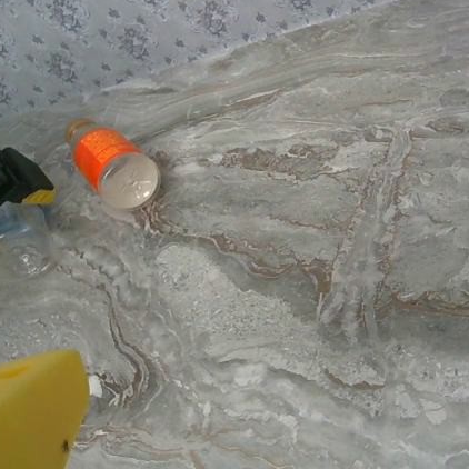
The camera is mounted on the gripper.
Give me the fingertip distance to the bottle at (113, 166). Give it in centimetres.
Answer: 34.8 cm
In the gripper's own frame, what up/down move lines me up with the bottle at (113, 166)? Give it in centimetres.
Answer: 6.5 cm down
